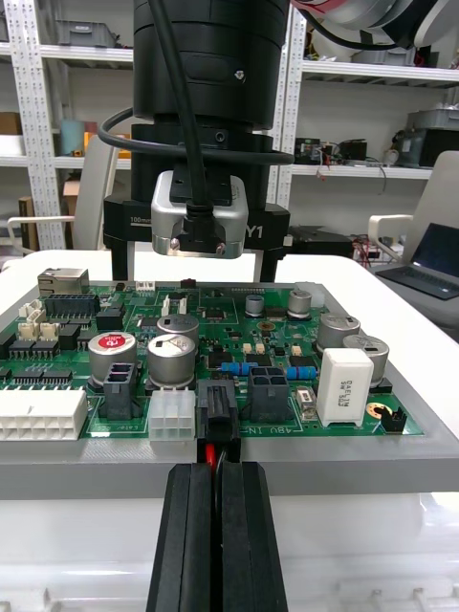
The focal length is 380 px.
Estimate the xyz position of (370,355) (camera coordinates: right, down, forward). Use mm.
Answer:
(54, 19, 141)

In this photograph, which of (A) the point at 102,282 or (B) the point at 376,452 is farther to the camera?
(A) the point at 102,282

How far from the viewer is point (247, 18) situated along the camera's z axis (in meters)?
0.18

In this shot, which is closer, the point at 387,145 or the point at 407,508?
the point at 407,508

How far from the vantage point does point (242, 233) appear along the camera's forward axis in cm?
15.0

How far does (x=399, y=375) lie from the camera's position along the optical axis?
15.2cm

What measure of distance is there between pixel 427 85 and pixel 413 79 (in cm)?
33.5

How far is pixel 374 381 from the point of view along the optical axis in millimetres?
142

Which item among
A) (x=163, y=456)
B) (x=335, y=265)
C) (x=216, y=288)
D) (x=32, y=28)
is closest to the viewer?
(x=163, y=456)

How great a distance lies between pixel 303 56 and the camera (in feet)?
7.27

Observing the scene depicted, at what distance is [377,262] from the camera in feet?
8.39

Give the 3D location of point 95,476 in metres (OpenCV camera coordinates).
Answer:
(-0.039, 0.051, 0.111)

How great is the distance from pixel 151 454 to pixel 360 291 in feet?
2.02

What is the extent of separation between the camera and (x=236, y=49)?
0.18m

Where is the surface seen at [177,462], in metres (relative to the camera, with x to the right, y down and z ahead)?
(-0.014, 0.047, 0.110)

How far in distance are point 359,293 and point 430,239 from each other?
3.745ft

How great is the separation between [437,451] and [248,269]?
2.093ft

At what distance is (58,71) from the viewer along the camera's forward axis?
232.3 centimetres

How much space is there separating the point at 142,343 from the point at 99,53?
238.7 centimetres

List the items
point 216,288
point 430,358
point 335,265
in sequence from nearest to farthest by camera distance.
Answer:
1. point 216,288
2. point 430,358
3. point 335,265

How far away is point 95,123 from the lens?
98.75 inches

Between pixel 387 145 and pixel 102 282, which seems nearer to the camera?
pixel 102 282

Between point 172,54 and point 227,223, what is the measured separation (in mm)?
58
